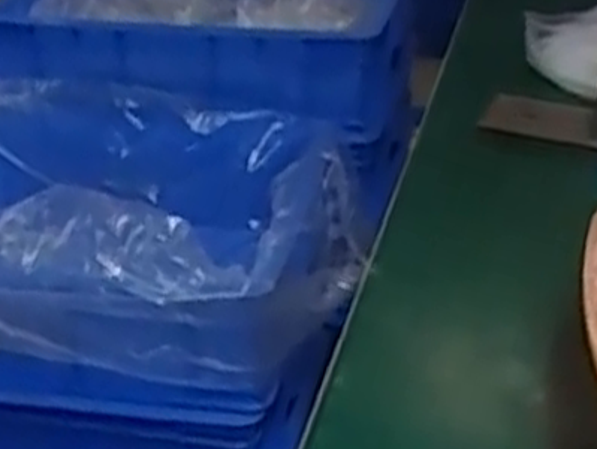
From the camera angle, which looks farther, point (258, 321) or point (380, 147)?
point (380, 147)

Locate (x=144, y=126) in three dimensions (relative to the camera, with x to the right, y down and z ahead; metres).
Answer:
(-0.147, -0.093, 1.047)

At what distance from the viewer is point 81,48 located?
1075 millimetres

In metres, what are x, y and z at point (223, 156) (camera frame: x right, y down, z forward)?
(-0.069, -0.063, 1.020)

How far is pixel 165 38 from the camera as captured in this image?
42.60 inches

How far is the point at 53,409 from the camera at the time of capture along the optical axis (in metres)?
0.842

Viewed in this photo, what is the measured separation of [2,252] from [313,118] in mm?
348

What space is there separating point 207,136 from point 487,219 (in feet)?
1.118

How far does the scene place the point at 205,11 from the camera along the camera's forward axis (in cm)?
115.6

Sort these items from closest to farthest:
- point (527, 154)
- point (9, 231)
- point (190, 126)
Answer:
point (527, 154)
point (9, 231)
point (190, 126)

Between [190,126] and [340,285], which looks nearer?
[340,285]

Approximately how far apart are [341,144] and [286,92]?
0.071 meters

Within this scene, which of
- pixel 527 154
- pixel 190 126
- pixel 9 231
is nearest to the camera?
pixel 527 154

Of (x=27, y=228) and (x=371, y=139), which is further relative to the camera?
(x=371, y=139)

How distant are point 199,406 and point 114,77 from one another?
38.9 cm

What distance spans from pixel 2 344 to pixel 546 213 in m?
0.399

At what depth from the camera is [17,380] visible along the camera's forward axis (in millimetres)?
834

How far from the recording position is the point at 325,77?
1018 mm

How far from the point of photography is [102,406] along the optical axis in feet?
2.743

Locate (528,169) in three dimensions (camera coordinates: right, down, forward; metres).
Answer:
(0.151, -0.036, 0.738)

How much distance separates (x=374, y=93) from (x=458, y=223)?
29.5 centimetres

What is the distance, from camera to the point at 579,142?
0.707 m

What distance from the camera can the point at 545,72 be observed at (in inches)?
32.18
